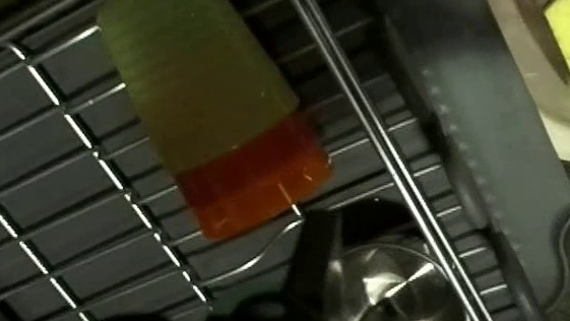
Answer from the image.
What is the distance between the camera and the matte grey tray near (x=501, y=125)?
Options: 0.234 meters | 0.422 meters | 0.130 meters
0.422 meters
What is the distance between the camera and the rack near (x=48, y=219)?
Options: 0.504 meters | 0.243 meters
0.504 meters
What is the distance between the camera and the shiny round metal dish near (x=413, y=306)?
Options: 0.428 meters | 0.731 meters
0.428 meters
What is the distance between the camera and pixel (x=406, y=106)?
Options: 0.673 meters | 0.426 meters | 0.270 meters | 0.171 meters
0.426 meters
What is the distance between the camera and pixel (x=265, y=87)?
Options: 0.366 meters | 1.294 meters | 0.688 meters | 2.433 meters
0.366 meters
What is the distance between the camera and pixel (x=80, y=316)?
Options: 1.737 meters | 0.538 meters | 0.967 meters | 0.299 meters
0.538 meters
